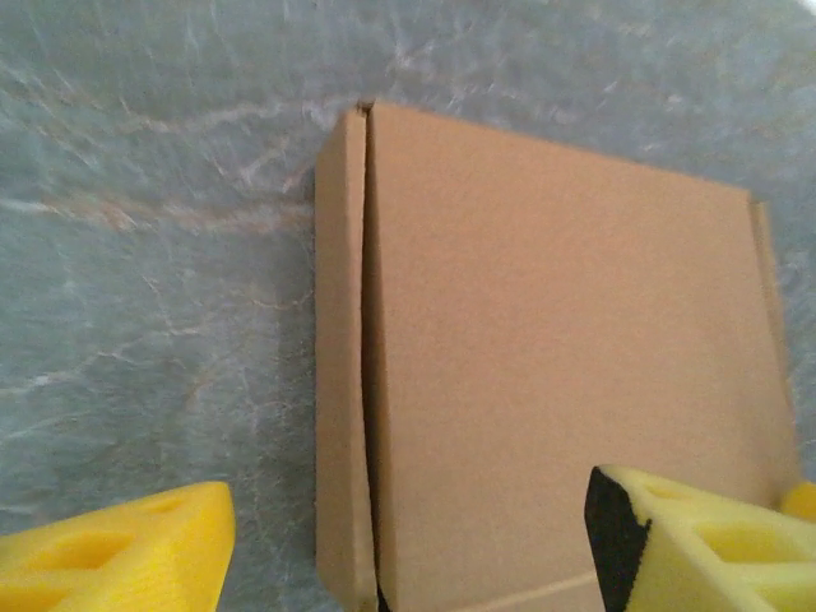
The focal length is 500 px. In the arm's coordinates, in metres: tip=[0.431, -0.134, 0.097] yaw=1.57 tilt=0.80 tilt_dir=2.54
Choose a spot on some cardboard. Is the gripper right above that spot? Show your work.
Cardboard: at (545, 311)
Going straight down, the gripper lands at: (288, 454)
Gap right in the image ≈ 0.069 m
Gap up in the image ≈ 0.045 m
Image right, in the arm's axes = (cos(yaw), sin(yaw)) = (cos(1.57), sin(1.57)) = (0.001, 1.000)
Image up, in the arm's axes = (-sin(yaw), cos(yaw)) = (-1.000, 0.001)
Move = gap right * image right + gap up * image up = 0.069 * (0.001, 1.000) + 0.045 * (-1.000, 0.001) = (-0.045, 0.069) m
Goal = tip + move = (0.431, -0.134) + (-0.045, 0.069) = (0.386, -0.065) m
Length of the move = sqrt((-0.045)^2 + 0.069^2) = 0.082 m
Lined up (within 0.02 m)? 0.082 >= 0.02, so no
